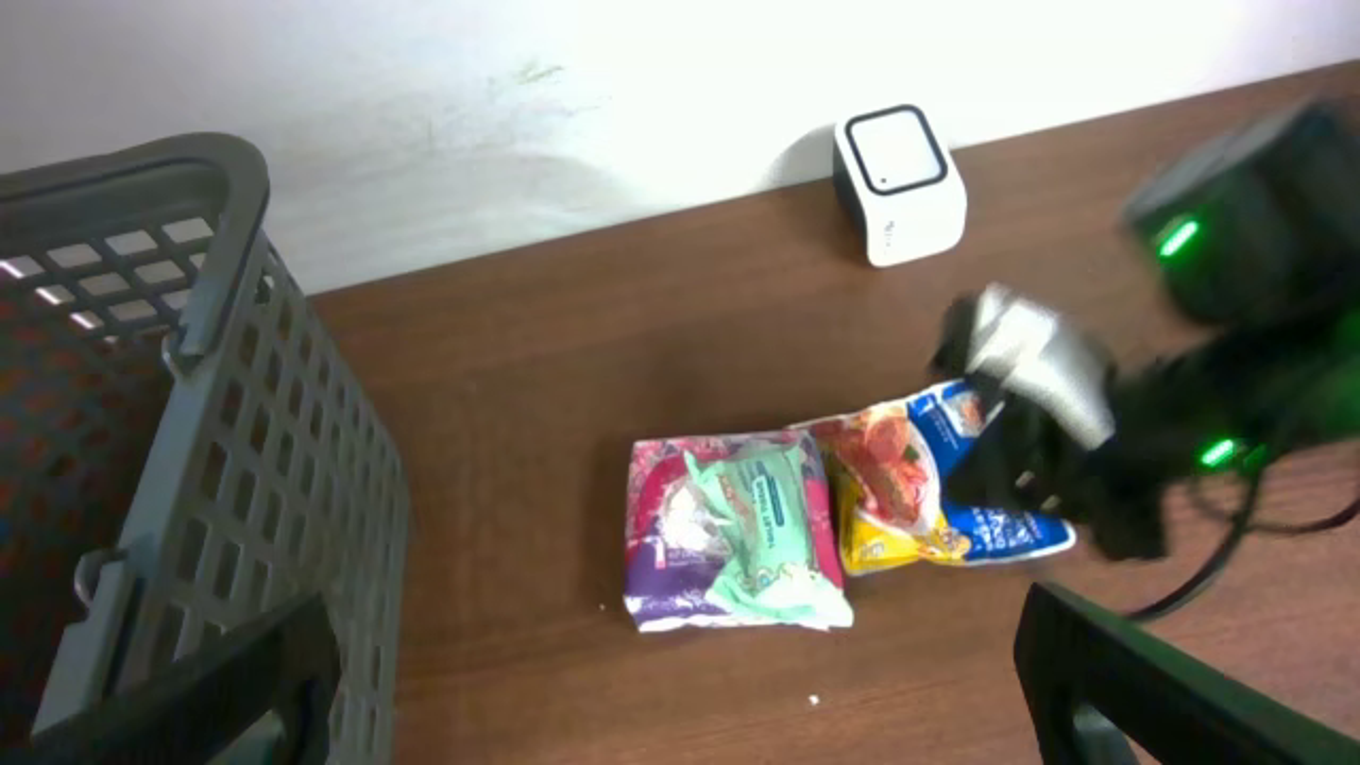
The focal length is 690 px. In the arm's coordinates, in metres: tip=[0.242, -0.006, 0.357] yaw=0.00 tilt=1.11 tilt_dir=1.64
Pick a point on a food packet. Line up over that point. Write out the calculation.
Food packet: pixel (895, 445)
Where the gripper would land: below the picture
Gap right in the picture ≈ 0.103 m
Gap up in the picture ≈ 0.224 m
Picture right, in the arm's axes = (cos(yaw), sin(yaw)) = (cos(0.00), sin(0.00)) = (1.000, 0.000)
Picture up, in the arm's axes = (-sin(yaw), cos(yaw)) = (0.000, 1.000)
Move = gap right × picture right + gap up × picture up = 0.103 × (1.000, 0.000) + 0.224 × (0.000, 1.000) = (0.103, 0.224) m
Target = tip + move = (0.242, -0.006) + (0.103, 0.224) = (0.345, 0.218) m
Distance to move = √(0.103² + 0.224²) = 0.247 m
Already lined up (within 0.02 m)? 0.247 ≥ 0.02, so no
